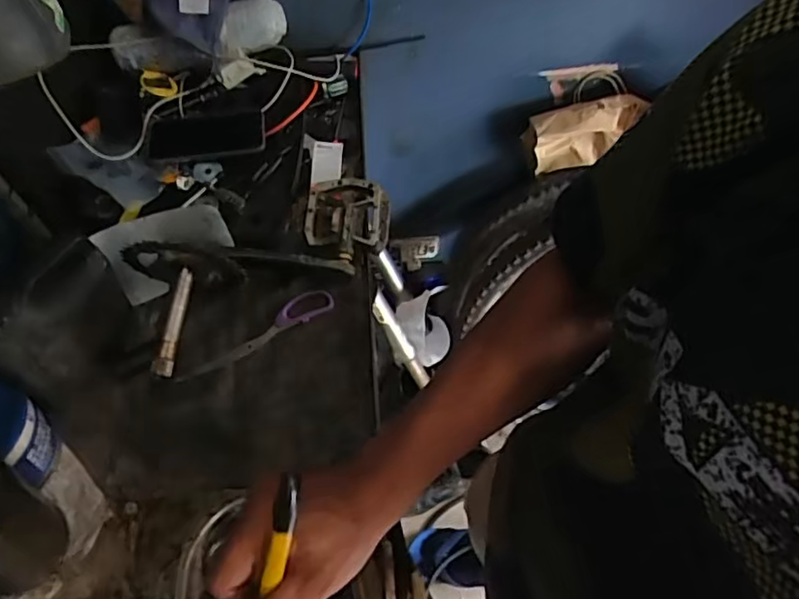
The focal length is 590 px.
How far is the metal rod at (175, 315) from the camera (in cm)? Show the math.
Edge pixels: (185, 267), (160, 378)
Actual size across the view: about 12.3 cm
Apparent size = sqrt((185 - 160)^2 + (378 - 267)^2) = 114 px
Depth = focal length * actual size / apparent size = 590 * 12.3 / 114 = 63.7 cm
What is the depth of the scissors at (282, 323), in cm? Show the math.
Edge pixels: (175, 380), (331, 293)
Actual size across the view: about 20.5 cm
Apparent size = sqrt((331 - 175)^2 + (380 - 293)^2) = 179 px
Depth = focal length * actual size / apparent size = 590 * 20.5 / 179 = 67.6 cm
